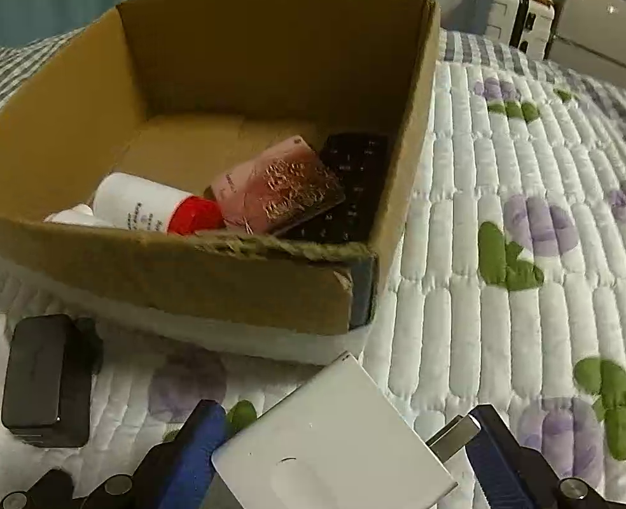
So how far away from us is the spot at [191, 374] in this picture? Tell me briefly.

0.194 m from the camera.

the red cap at [196, 215] further than 0.1 m from cam
Return a boolean.

true

Range to the open cardboard box at [193, 270]? Answer in a sentence.

The open cardboard box at [193, 270] sits about 0.110 m away.

The spot at [597, 476] and the white square charger at [341, 473]: which of them is farther from the lens? Tell me briefly.

The spot at [597, 476], I'd say.

Report the depth value at the spot at [193, 107]. Tell me briefly.

Approximately 0.297 m.

How far is the black keypad at [347, 181] from where the picture was taken? Tell me briefly.

0.229 m or so.

what is distance of the pink pack at [276, 187] to the camera
Answer in a sentence.

The depth is 0.225 m.

Depth estimate for the spot at [518, 130], please. Answer in a sentence.

Its depth is about 0.258 m.

